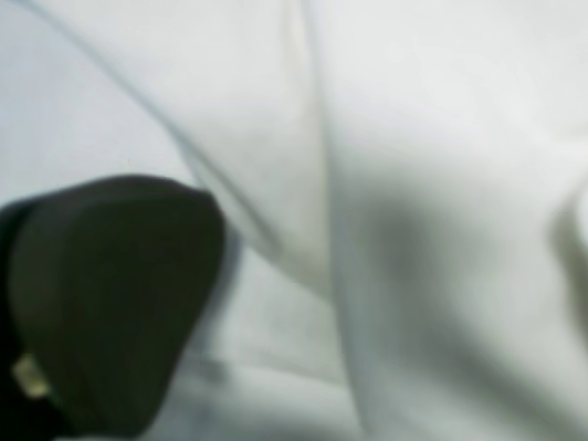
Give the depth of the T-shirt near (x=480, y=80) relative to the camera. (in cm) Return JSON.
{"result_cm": 12.5}
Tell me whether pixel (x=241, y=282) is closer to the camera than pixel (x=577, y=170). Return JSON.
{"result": false}
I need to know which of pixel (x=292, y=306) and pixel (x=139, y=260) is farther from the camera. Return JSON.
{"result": "pixel (x=292, y=306)"}
